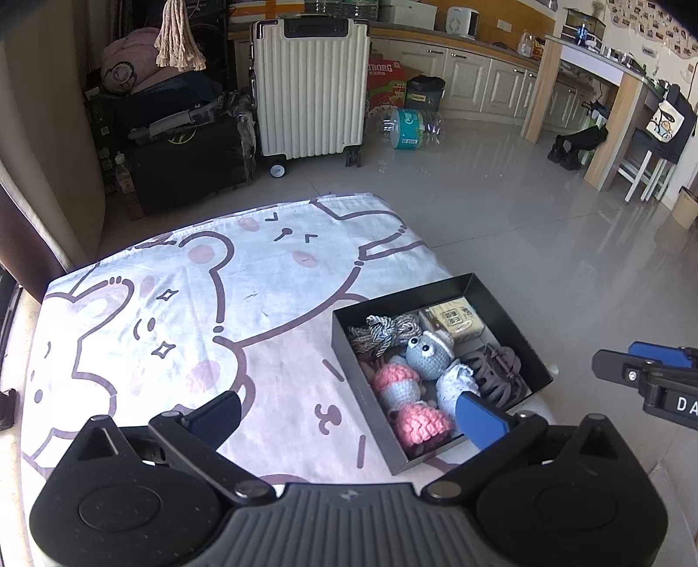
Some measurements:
the crochet toy at pixel (396, 382) compared to the white suitcase, nearer:
the crochet toy
grip width for the crochet toy at pixel (396, 382):
4.8 cm
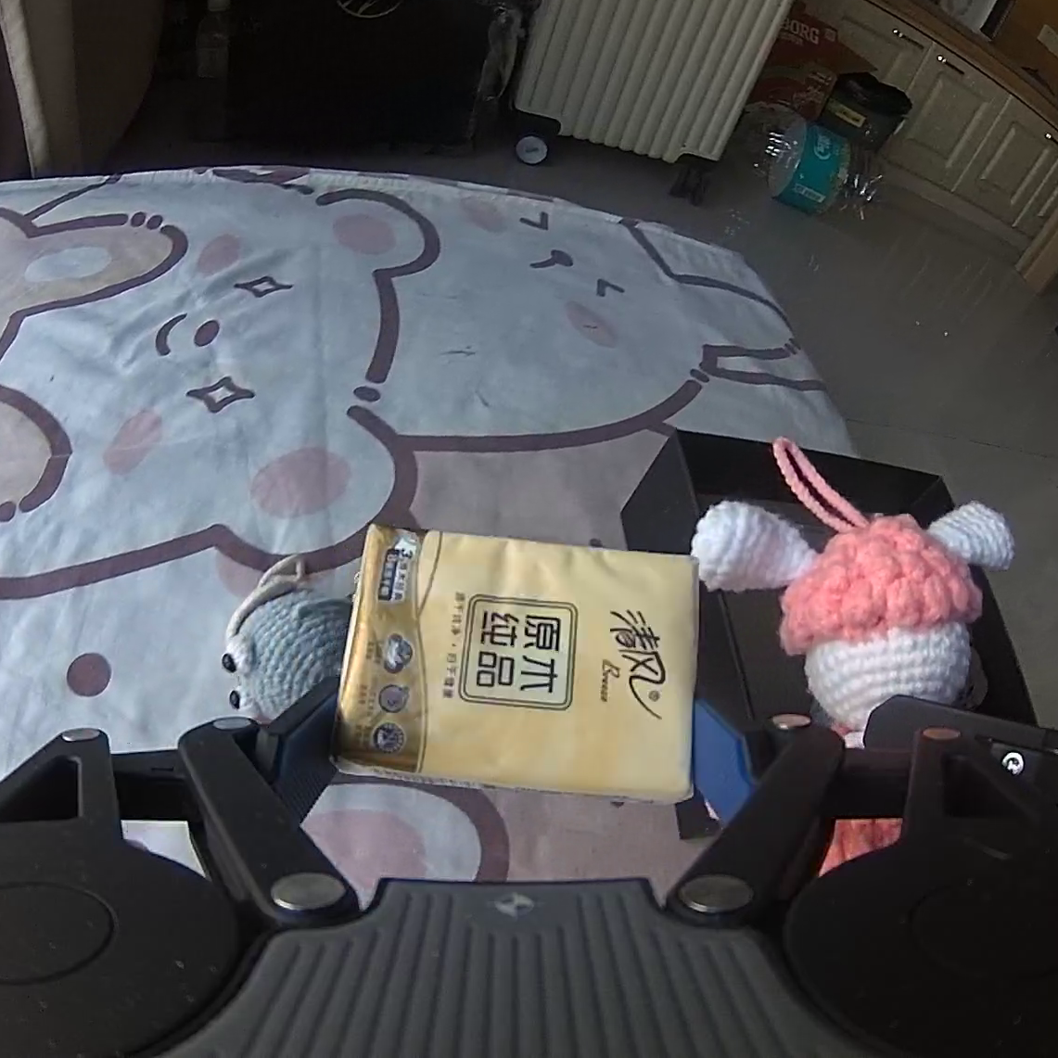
grip width for the yellow rectangular tissue pack:
4.6 cm
